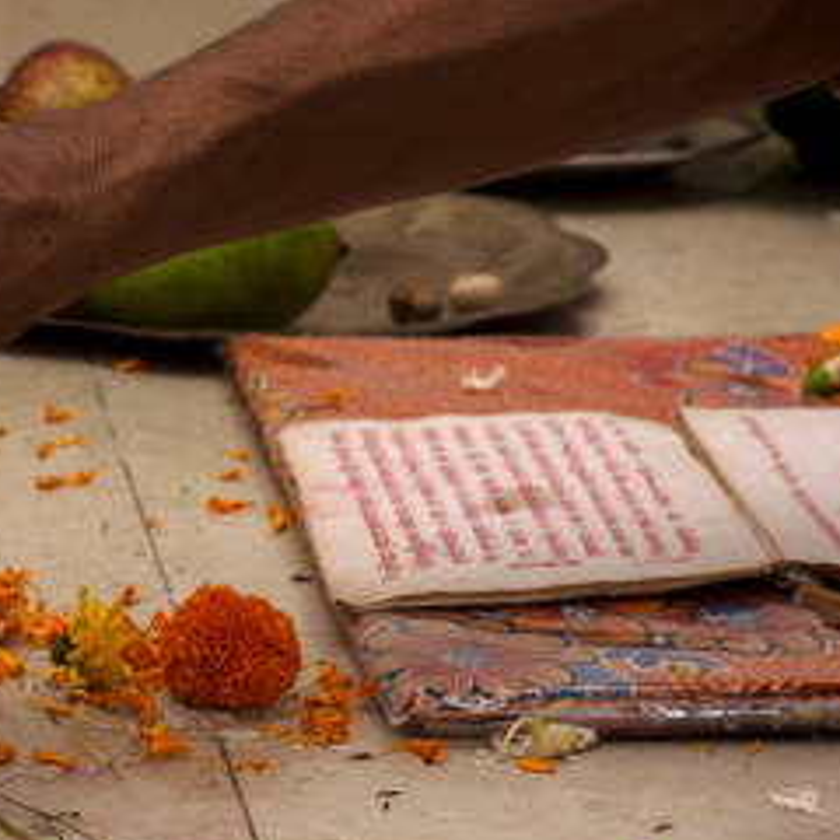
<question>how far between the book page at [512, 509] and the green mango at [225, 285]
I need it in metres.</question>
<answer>Around 0.3 m.</answer>
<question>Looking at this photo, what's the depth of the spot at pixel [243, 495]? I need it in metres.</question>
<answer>Estimated at 1.6 m.</answer>
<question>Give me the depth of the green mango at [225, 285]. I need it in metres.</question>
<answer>Maybe 1.8 m.</answer>
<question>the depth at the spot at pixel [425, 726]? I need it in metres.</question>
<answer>1.4 m or so.</answer>
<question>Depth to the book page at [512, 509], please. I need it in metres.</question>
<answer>It's 1.5 m away.</answer>
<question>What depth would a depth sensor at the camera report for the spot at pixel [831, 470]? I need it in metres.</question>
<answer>It's about 1.6 m away.</answer>
